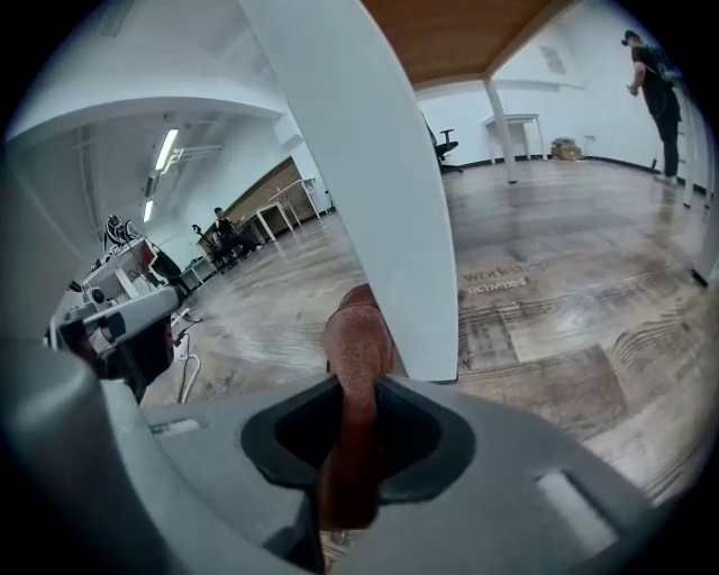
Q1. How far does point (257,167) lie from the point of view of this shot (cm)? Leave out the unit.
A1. 282.8

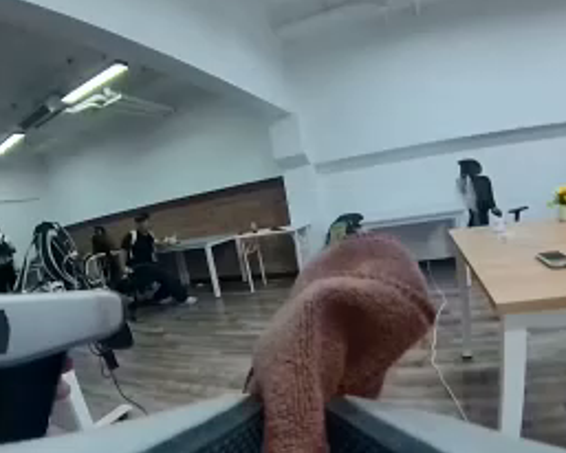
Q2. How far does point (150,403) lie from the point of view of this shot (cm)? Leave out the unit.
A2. 178.1

